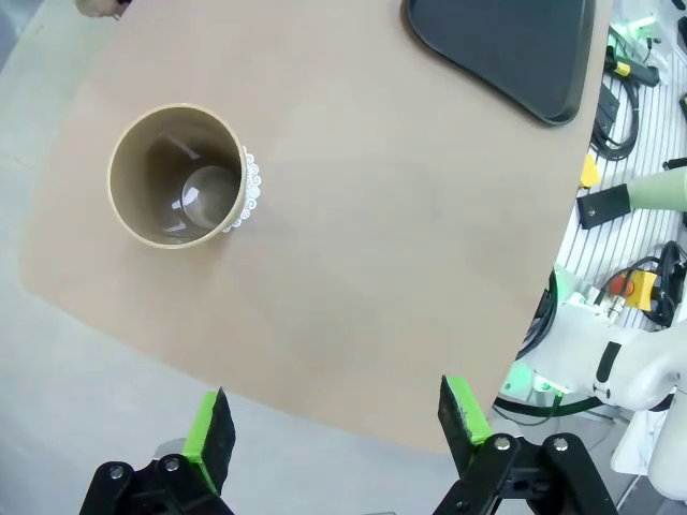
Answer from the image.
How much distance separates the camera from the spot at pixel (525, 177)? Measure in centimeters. 42.1
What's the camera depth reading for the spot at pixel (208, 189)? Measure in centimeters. 35.7
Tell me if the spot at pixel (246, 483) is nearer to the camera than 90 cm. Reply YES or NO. NO
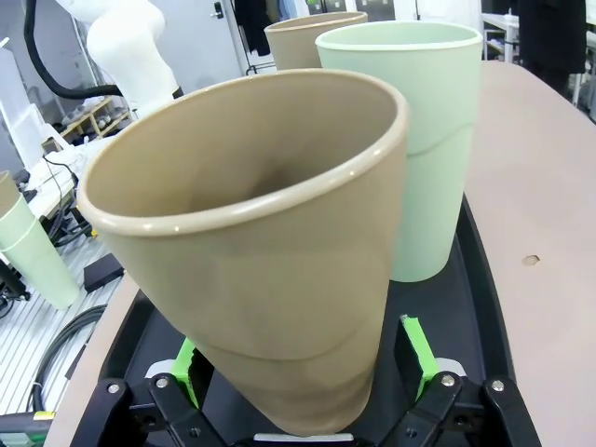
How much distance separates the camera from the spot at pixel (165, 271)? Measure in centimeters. 6.2
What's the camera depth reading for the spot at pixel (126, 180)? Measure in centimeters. 9.9
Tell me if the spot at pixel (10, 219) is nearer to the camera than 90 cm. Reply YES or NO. YES
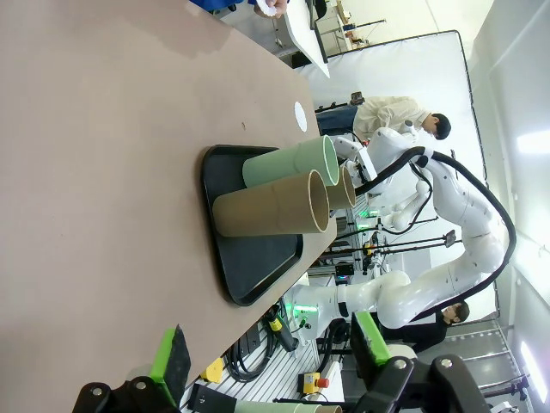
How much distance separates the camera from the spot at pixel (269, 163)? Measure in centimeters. 52.4
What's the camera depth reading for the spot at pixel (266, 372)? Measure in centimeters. 81.1
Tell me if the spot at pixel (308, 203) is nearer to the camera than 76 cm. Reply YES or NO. YES
